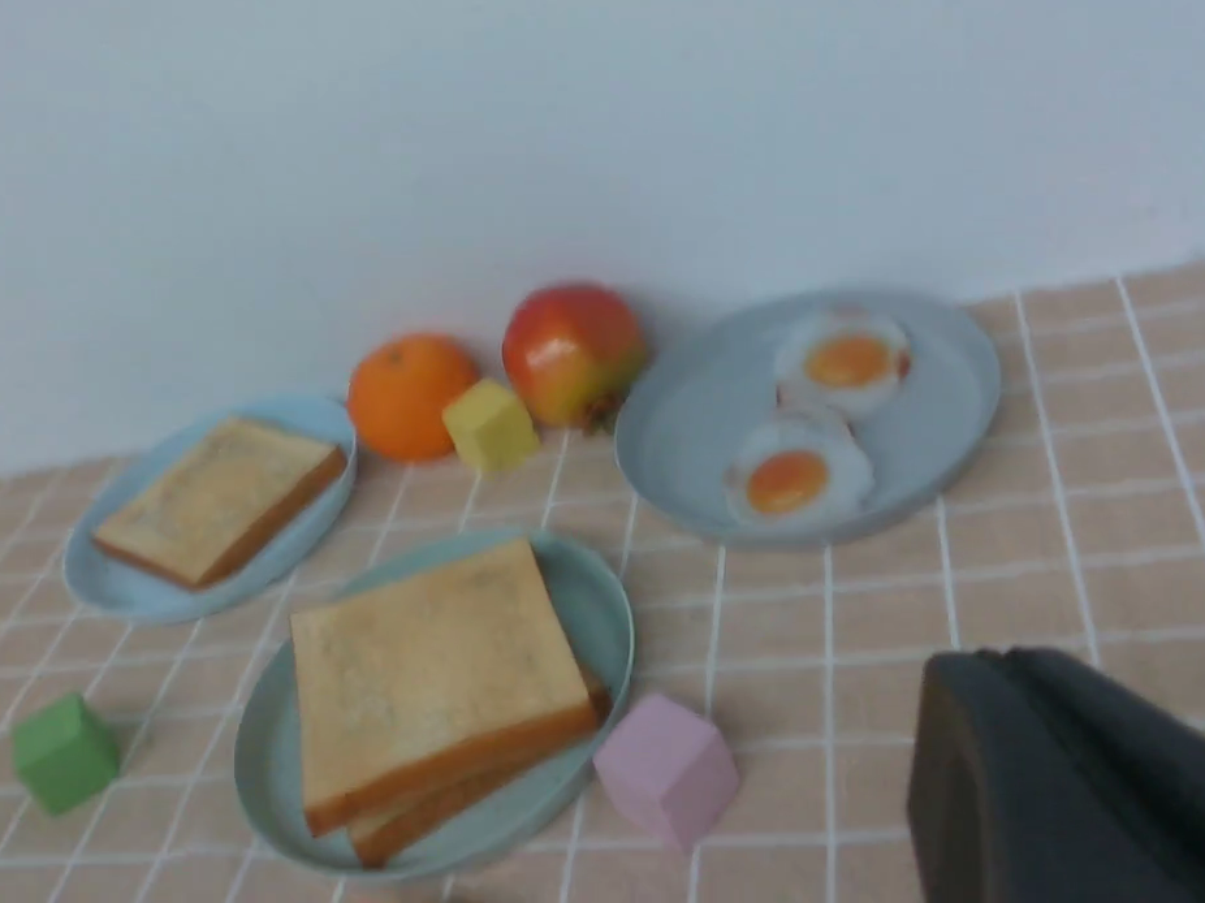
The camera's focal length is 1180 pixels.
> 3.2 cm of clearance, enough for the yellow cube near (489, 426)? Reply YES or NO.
NO
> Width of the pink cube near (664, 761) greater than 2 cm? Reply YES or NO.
YES
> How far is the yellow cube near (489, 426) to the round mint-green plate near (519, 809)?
around 23.7 cm
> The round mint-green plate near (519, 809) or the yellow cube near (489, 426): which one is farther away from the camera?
the yellow cube
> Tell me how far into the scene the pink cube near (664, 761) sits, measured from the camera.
around 42.6 cm
